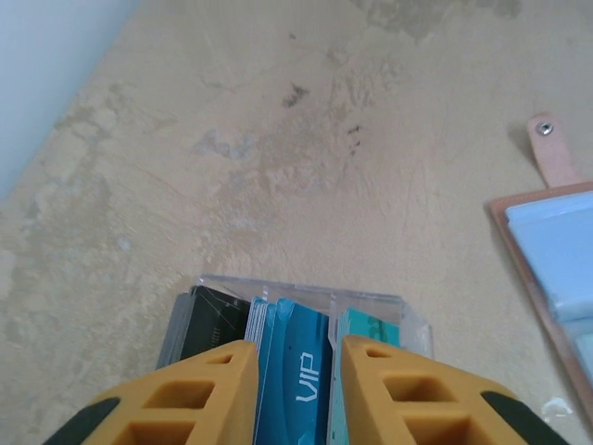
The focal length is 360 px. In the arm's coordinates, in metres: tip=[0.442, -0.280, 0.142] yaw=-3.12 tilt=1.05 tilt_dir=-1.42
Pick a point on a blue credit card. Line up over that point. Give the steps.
Blue credit card: pixel (295, 389)
Where the gripper would land: (335, 394)
Offset right in the image ≈ -0.017 m
Offset up in the image ≈ 0.001 m
Image right, in the arm's axes = (cos(yaw), sin(yaw)) = (cos(-3.12), sin(-3.12)) = (-1.000, -0.022)
Image up, in the arm's axes = (-sin(yaw), cos(yaw)) = (0.022, -1.000)
Move = offset right * image right + offset up * image up = -0.017 * (-1.000, -0.022) + 0.001 * (0.022, -1.000) = (0.017, -0.001) m
Goal = tip + move = (0.442, -0.280) + (0.017, -0.001) = (0.459, -0.281) m
Length of the move = sqrt(0.017^2 + (-0.001)^2) = 0.017 m
Already lined up (within 0.02 m)? 0.017 < 0.02, so yes
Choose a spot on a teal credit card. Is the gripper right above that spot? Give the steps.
Teal credit card: pixel (355, 322)
Where the gripper would land: (335, 394)
Offset right in the image ≈ 0.012 m
Offset up in the image ≈ 0.031 m
Image right, in the arm's axes = (cos(yaw), sin(yaw)) = (cos(-3.12), sin(-3.12)) = (-1.000, -0.022)
Image up, in the arm's axes = (-sin(yaw), cos(yaw)) = (0.022, -1.000)
Move = offset right * image right + offset up * image up = 0.012 * (-1.000, -0.022) + 0.031 * (0.022, -1.000) = (-0.011, -0.031) m
Goal = tip + move = (0.442, -0.280) + (-0.011, -0.031) = (0.431, -0.311) m
Length of the move = sqrt((-0.011)^2 + (-0.031)^2) = 0.033 m
Lined up (within 0.02 m)? 0.033 >= 0.02, so no
